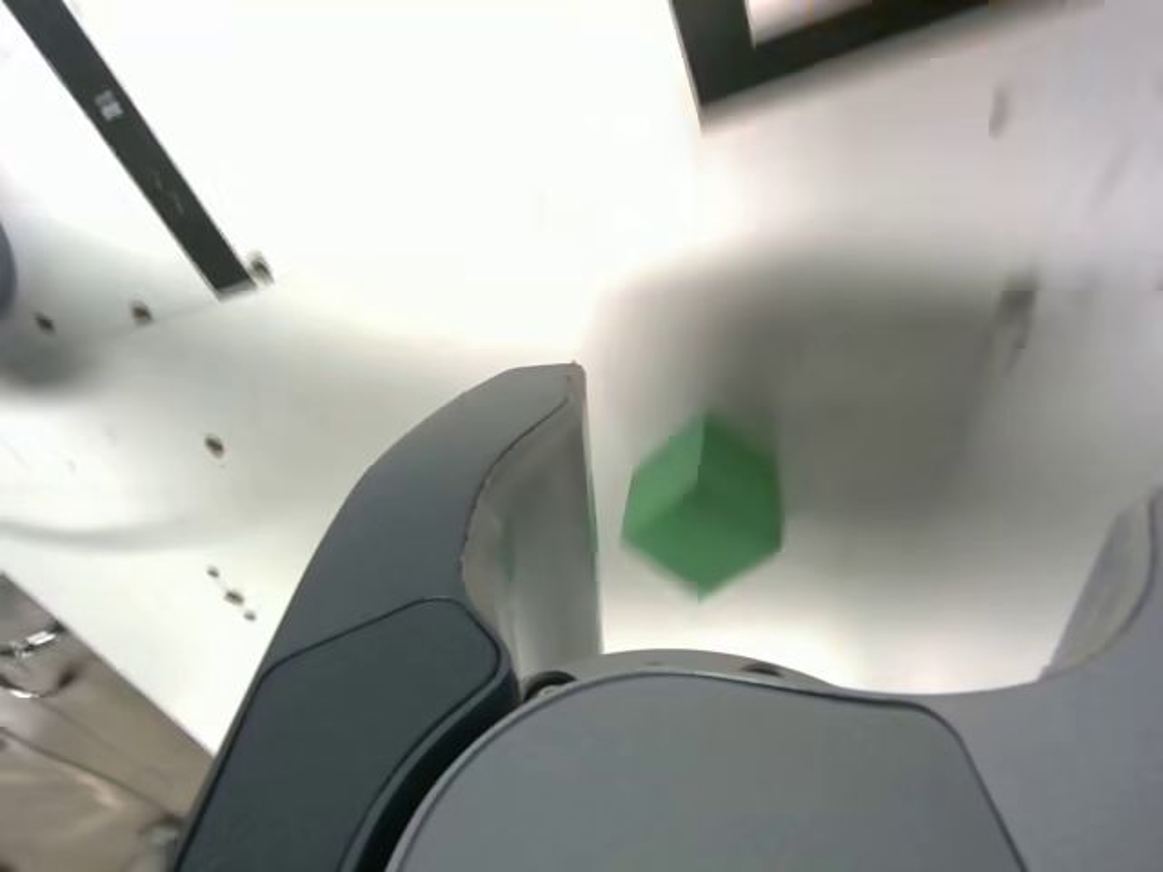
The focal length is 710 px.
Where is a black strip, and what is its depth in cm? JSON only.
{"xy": [148, 153], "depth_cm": 23.7}
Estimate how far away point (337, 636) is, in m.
0.073
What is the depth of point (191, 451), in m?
0.326
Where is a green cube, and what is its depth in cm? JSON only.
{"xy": [704, 507], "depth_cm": 23.5}
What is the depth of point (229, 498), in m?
0.343
